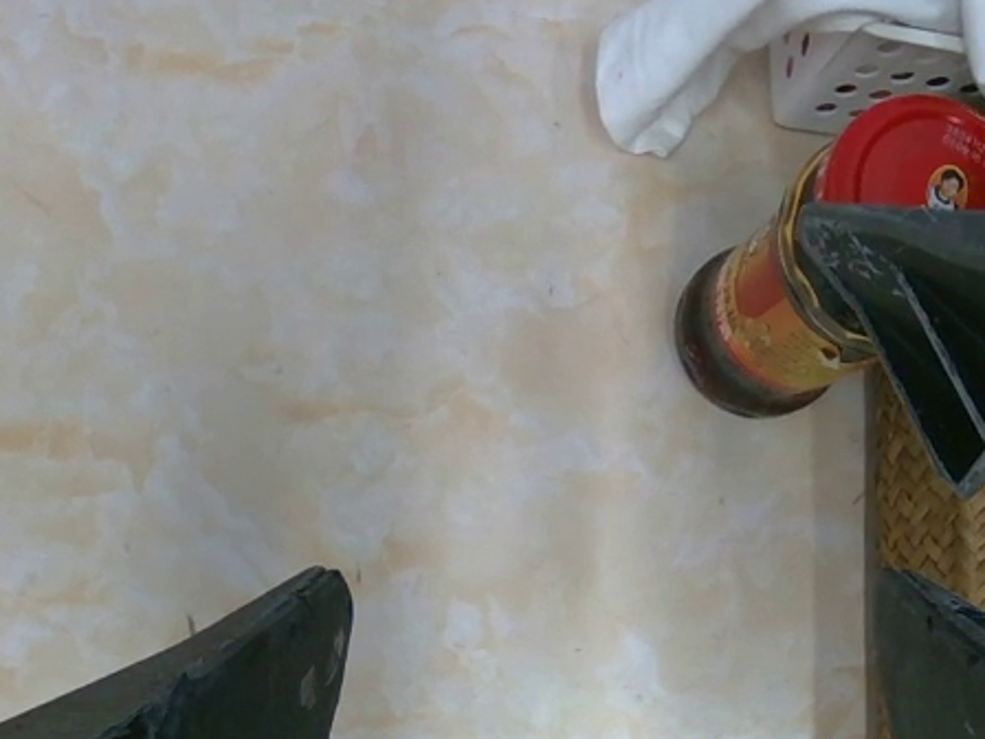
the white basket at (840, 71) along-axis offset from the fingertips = 10.1 inches.
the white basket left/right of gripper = Right.
